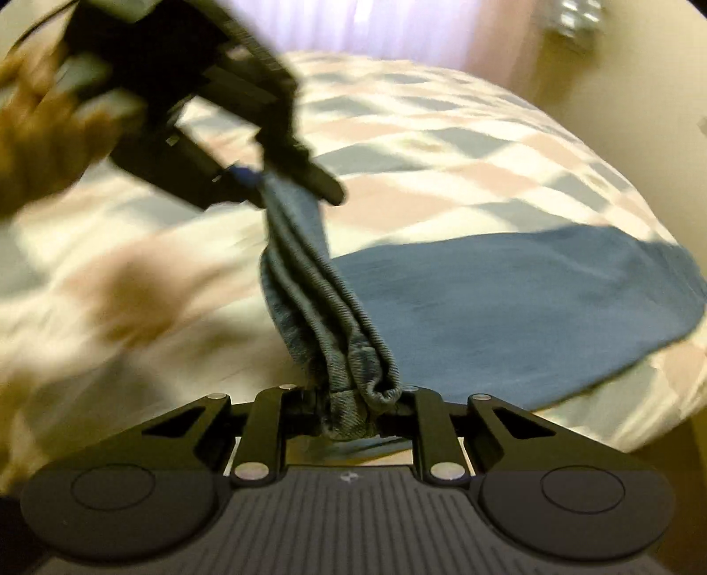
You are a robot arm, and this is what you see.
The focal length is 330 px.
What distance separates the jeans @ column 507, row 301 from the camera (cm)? Approximately 30cm.
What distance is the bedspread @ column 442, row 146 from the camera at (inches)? Approximately 21in.
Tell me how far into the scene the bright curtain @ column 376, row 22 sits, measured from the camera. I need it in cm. Approximately 134cm.
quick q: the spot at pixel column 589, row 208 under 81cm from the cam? Yes.
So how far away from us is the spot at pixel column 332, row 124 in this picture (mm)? Approximately 548mm.
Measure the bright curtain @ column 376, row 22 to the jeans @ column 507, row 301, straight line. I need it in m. Approximately 1.88m.
